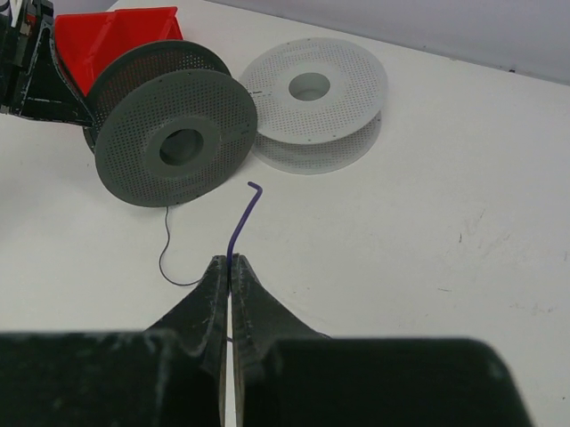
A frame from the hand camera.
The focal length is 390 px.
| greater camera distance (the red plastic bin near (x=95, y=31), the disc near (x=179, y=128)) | the red plastic bin |
